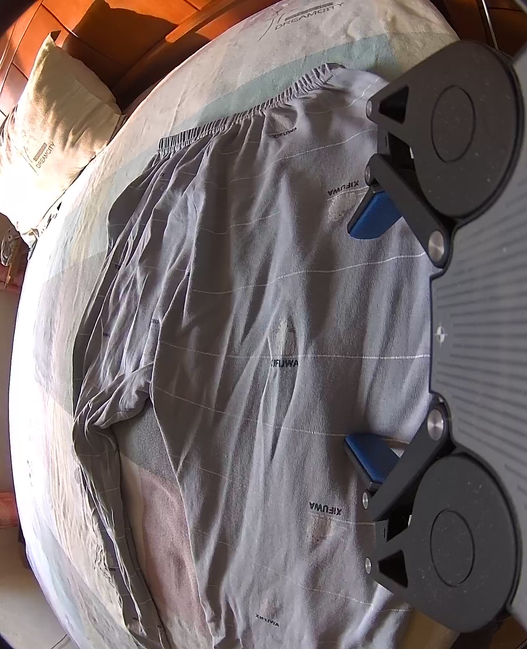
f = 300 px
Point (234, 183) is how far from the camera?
The estimated depth of point (234, 183) from the camera is 21.2 centimeters.
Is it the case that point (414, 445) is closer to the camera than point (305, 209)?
yes
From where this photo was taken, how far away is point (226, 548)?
The camera is separated from point (226, 548) by 17.6 centimeters.
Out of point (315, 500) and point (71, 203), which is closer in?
Between point (315, 500) and point (71, 203), the lens is nearest to point (315, 500).
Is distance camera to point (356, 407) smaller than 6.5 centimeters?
no
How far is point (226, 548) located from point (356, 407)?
A string stretched from point (226, 548) to point (356, 407) would measure 14.3 centimeters.
